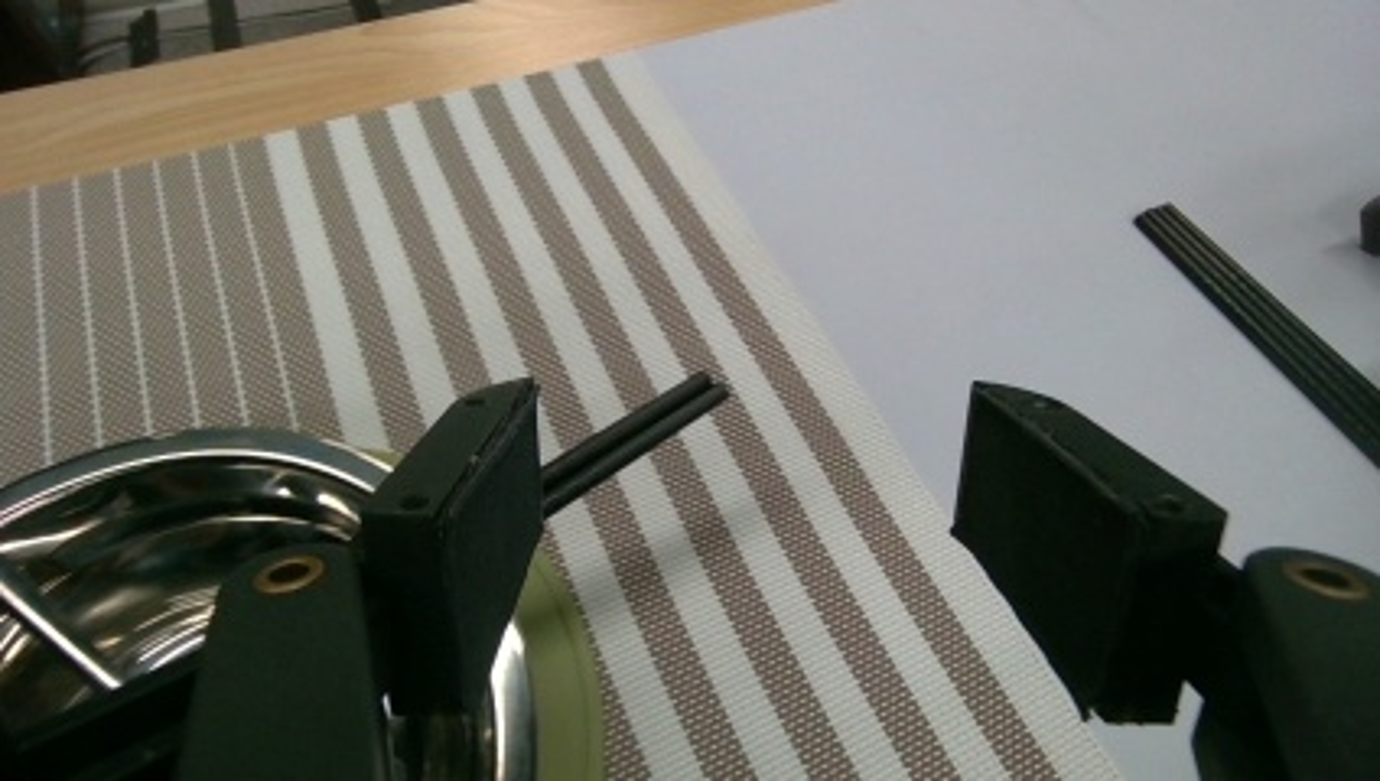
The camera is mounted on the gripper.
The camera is 0.192 m above the table.
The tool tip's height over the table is 0.091 m.
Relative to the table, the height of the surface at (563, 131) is 0.000 m.
